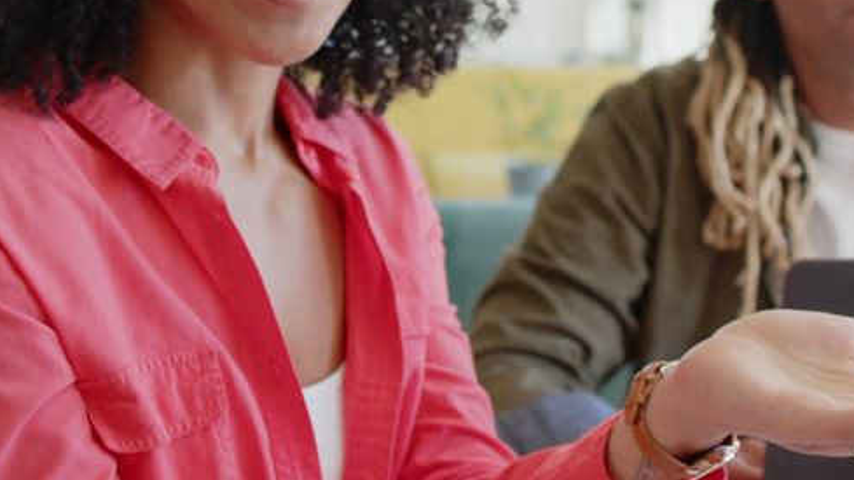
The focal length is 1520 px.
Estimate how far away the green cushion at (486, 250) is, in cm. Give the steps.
Edge pixels: (467, 201), (467, 330)
Real span ≈ 22.4 cm
Apparent span = 330 − 201 = 129 px
Distance = focal length × real span ÷ apparent span = 1520 × 22.4 ÷ 129 = 263.9 cm
